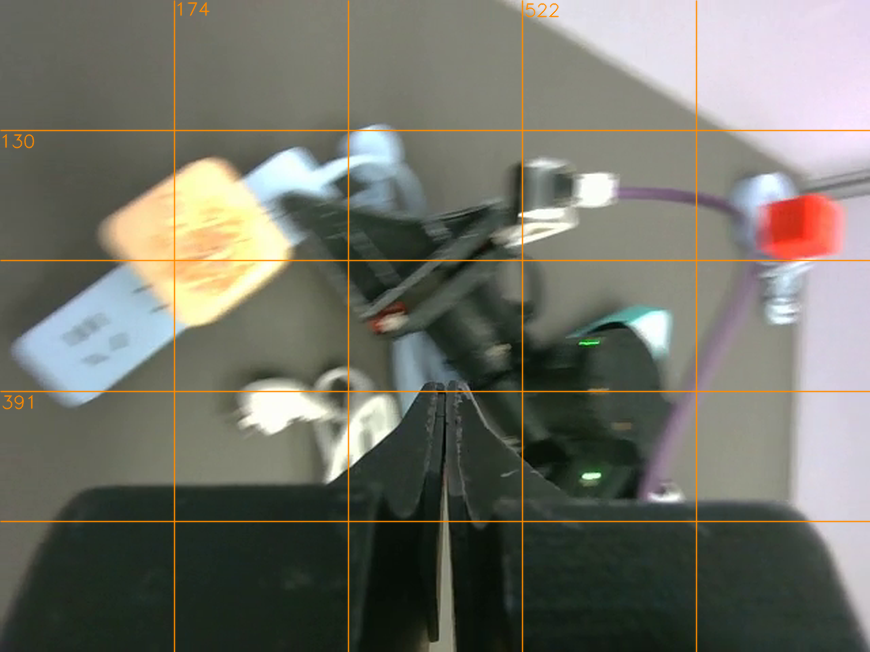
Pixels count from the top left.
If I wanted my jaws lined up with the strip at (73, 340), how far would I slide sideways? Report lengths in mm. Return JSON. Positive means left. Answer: {"left_mm": 188}
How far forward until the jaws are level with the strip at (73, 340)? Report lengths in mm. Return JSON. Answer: {"answer_mm": 83}
